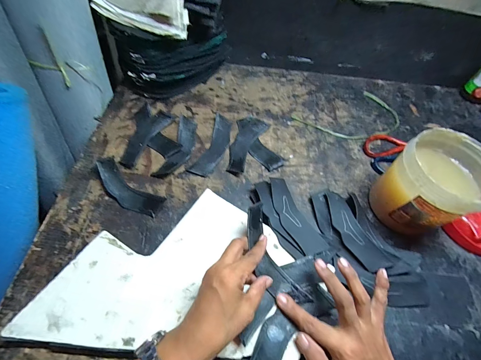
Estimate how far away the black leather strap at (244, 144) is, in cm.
47.4
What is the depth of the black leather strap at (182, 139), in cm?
45.3
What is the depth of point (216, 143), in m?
0.455
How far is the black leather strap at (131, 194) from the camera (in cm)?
39.5
